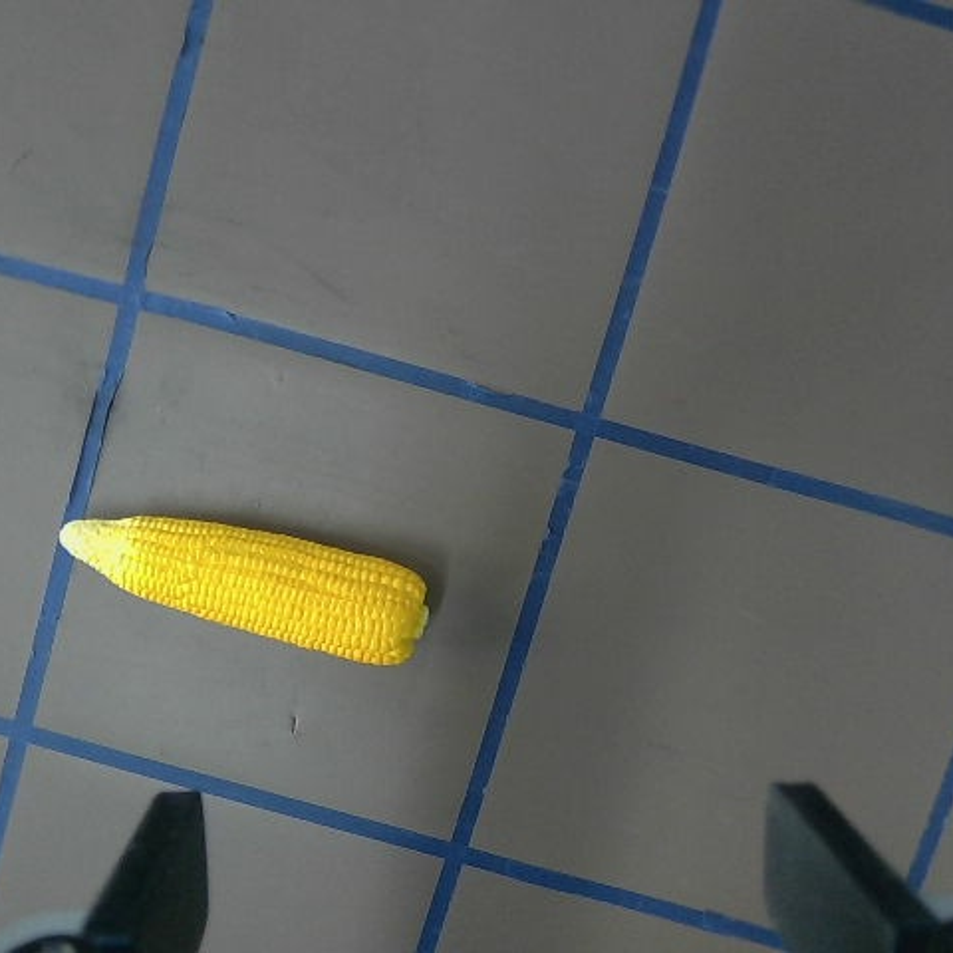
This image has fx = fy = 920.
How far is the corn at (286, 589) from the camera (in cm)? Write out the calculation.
Physical size ≈ 18.7 cm
Endpoints: (60, 533), (426, 624)
Size in pixels = sqrt((426 - 60)^2 + (624 - 533)^2) = 377 px
Depth = focal length * physical size / size in pixels = 920 * 18.7 / 377 = 45.6 cm
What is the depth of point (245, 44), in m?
0.45
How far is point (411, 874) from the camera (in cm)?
49.3
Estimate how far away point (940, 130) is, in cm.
45.1
